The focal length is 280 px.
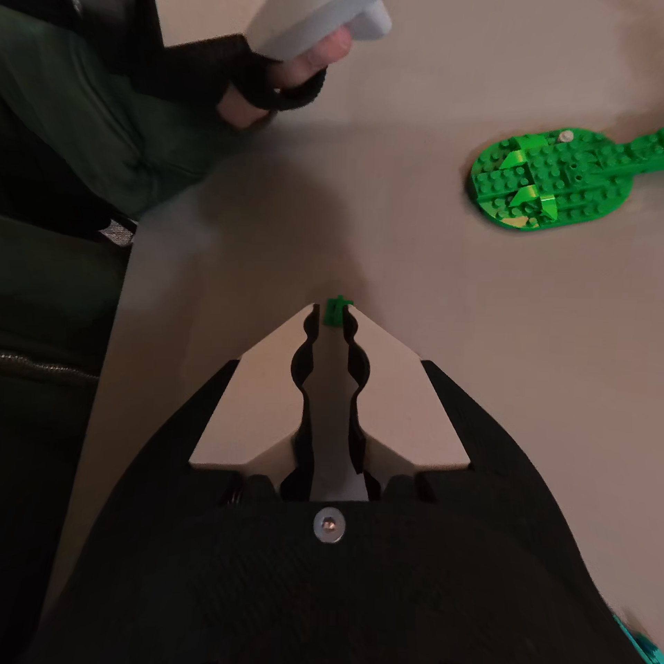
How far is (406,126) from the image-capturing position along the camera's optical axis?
19.0 centimetres

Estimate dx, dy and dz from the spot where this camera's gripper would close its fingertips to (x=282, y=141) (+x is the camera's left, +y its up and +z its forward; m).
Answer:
(0.035, 0.120, 0.042)

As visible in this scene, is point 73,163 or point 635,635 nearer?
point 635,635

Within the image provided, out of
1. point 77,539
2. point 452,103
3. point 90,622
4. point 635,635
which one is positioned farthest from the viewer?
point 452,103

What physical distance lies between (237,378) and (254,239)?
0.398ft

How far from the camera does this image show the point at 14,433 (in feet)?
0.462

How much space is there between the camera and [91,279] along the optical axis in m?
0.175

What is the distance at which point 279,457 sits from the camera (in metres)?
0.068

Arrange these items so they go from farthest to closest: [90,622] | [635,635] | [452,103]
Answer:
1. [452,103]
2. [635,635]
3. [90,622]

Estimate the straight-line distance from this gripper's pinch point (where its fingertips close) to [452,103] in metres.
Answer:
0.170

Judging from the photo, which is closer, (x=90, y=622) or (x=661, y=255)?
(x=90, y=622)

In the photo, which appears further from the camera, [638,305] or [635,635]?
[638,305]

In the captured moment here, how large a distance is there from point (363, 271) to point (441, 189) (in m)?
0.075

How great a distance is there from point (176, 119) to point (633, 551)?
326 mm

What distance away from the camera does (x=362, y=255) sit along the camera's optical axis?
0.175 meters

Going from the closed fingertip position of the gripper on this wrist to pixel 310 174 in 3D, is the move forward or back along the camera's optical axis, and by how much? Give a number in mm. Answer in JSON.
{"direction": "forward", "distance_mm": 35}

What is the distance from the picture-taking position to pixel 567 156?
0.537 feet

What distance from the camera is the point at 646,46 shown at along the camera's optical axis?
188 mm

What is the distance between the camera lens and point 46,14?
10.8cm

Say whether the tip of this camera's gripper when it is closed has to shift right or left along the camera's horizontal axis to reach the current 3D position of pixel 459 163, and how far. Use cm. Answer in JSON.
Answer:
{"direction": "right", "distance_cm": 8.3}

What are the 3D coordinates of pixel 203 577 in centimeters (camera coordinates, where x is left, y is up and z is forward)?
(2.0, -3.9, 4.4)

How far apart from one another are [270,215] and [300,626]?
191 mm

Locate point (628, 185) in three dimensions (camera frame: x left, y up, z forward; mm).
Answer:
(-177, 87, 167)

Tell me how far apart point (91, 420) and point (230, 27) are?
19.9cm

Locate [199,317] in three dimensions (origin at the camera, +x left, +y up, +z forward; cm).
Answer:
(8.3, 0.9, 17.4)

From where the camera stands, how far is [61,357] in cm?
16.5

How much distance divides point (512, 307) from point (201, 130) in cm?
21.2
